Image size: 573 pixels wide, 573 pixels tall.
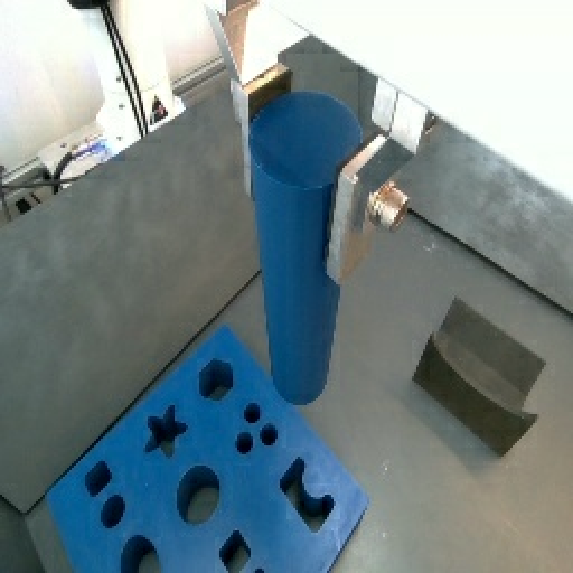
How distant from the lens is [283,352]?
196 mm

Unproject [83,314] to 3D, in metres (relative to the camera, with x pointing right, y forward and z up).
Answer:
(-0.233, 0.415, -0.023)

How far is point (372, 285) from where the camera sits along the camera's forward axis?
546 mm

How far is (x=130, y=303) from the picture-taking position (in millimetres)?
445

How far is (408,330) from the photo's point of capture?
1.651 ft

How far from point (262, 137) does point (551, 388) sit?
50.7 centimetres

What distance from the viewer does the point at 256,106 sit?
0.14m

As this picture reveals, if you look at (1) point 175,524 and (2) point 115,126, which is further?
(2) point 115,126

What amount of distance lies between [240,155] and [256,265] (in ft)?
0.42

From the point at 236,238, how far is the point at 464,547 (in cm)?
40.4

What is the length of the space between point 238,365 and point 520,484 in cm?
33.9

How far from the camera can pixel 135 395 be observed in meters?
0.45

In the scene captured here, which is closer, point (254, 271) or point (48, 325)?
point (48, 325)

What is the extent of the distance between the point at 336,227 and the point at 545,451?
447 millimetres

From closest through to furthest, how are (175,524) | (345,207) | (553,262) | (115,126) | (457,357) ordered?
(345,207) < (175,524) < (457,357) < (553,262) < (115,126)

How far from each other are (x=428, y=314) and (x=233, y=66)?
465 millimetres

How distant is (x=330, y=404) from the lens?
448 mm

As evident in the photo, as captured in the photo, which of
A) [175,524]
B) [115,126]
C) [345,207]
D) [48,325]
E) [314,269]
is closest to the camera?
[345,207]

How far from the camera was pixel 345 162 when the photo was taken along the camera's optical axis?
4.42 inches

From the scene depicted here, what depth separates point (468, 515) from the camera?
38.0cm

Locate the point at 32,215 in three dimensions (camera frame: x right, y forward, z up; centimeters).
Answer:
(-27.6, 38.8, 6.1)

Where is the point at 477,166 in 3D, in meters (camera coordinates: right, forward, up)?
(0.326, 0.572, 0.151)
